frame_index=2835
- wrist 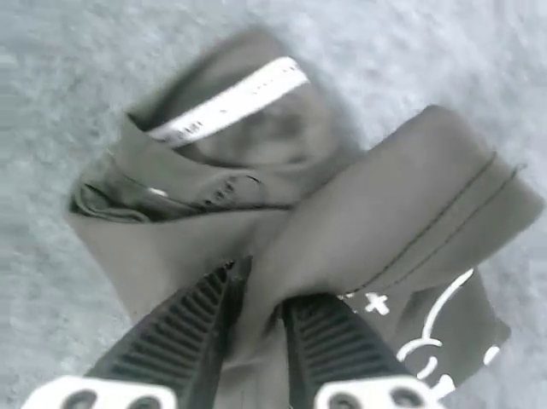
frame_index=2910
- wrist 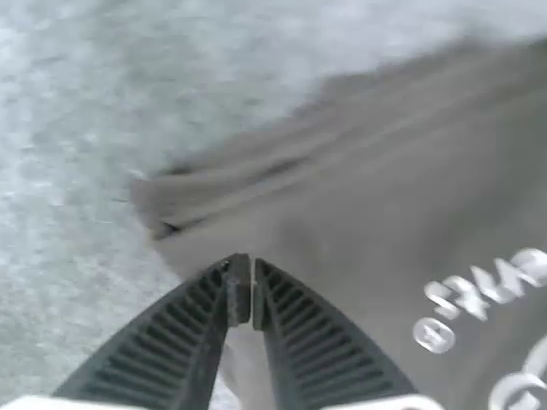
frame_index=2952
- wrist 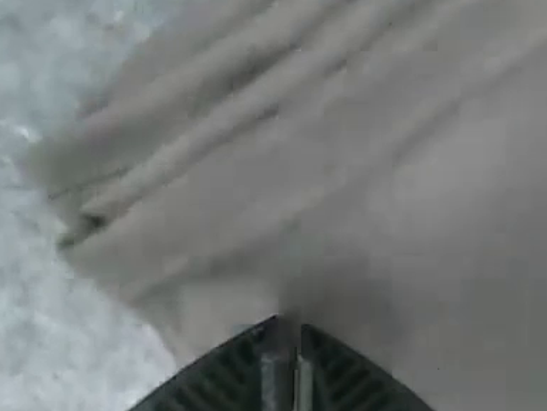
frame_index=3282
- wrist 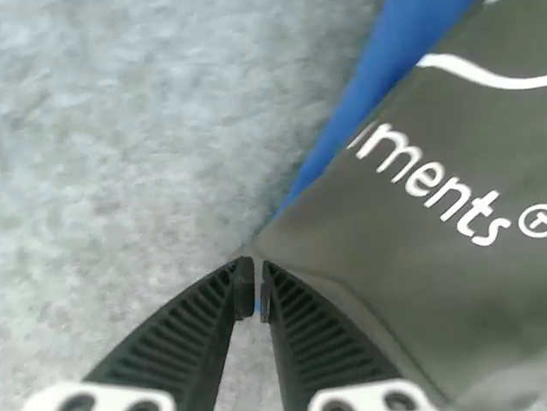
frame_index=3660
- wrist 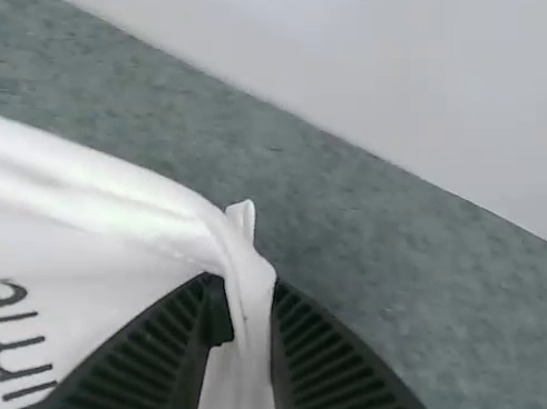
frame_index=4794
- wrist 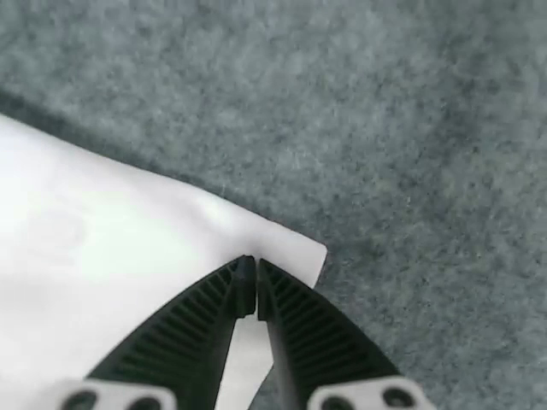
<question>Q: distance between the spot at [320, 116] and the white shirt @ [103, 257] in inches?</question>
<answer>3.1 in</answer>
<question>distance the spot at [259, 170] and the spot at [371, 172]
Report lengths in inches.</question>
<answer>1.4 in</answer>
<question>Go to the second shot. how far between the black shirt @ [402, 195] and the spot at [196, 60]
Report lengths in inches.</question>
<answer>3.4 in</answer>
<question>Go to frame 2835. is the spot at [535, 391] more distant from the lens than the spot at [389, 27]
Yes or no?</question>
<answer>yes</answer>
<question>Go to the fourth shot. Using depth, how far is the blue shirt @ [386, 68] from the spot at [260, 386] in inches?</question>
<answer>6.7 in</answer>
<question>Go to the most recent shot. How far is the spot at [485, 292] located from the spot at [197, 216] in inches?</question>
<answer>4.2 in</answer>
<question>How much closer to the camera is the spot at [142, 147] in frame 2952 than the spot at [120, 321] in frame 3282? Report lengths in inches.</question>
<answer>2.6 in</answer>
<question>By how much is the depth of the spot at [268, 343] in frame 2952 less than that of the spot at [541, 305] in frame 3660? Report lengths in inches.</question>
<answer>13.4 in</answer>
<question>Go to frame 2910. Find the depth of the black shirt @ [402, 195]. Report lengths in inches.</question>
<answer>6.3 in</answer>
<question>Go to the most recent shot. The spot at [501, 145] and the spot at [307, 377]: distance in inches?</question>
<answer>4.0 in</answer>
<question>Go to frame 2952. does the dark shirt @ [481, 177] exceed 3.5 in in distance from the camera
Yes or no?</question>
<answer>yes</answer>
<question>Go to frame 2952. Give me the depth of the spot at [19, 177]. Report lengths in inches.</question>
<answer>5.6 in</answer>
